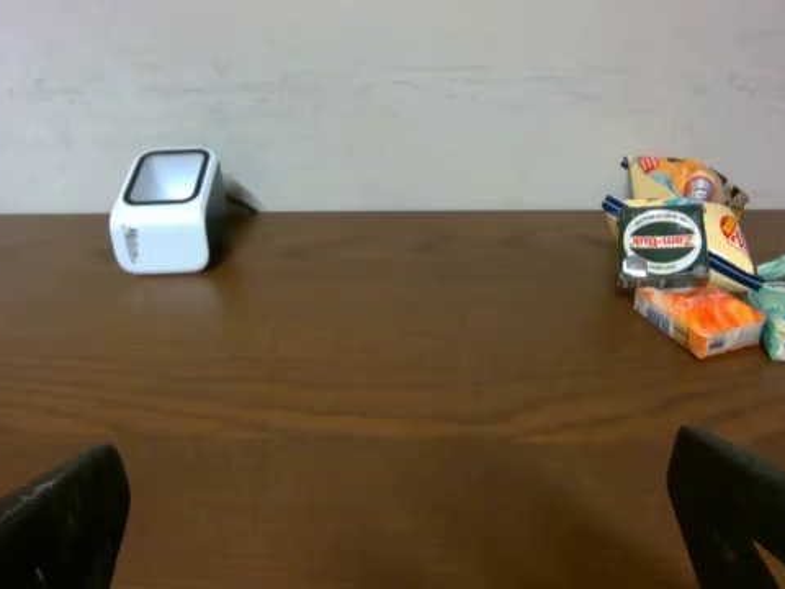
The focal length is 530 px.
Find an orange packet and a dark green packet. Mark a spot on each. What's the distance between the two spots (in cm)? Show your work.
Orange packet: pixel (699, 316), depth: about 37.9 cm
Dark green packet: pixel (663, 247), depth: about 41.3 cm
Difference across the image: about 5.3 cm
Depth difference = 41.3 - 37.9 = 3.4 cm
Straight-line distance = sqrt(difference across the image^2 + depth difference^2) = sqrt(5.3^2 + 3.4^2) = 6.3 cm
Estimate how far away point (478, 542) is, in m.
0.264
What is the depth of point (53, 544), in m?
0.071
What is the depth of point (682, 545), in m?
0.087
